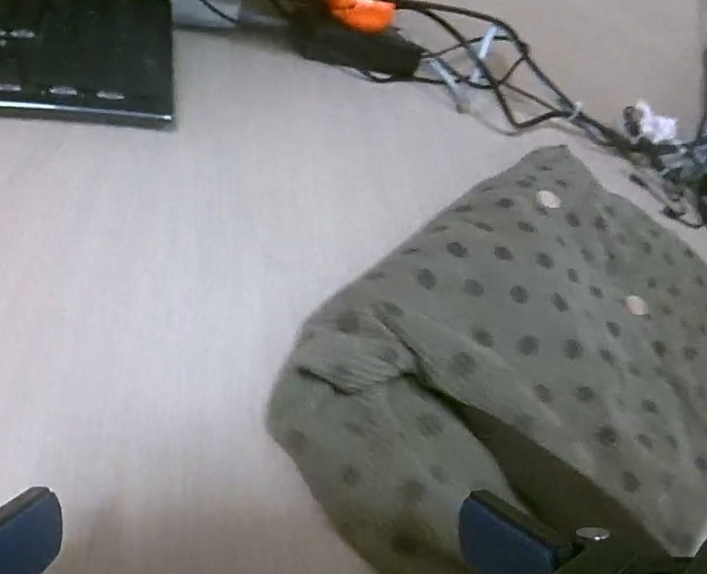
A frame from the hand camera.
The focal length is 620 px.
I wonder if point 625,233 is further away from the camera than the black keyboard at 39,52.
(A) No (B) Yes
B
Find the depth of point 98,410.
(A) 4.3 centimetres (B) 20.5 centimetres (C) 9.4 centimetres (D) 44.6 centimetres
B
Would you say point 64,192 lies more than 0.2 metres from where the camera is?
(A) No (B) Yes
B
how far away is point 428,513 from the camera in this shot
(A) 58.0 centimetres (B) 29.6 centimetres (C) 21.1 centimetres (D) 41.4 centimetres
C
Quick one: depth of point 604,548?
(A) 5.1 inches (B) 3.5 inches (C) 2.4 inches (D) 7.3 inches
B
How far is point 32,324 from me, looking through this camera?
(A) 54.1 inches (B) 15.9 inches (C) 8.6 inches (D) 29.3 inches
C
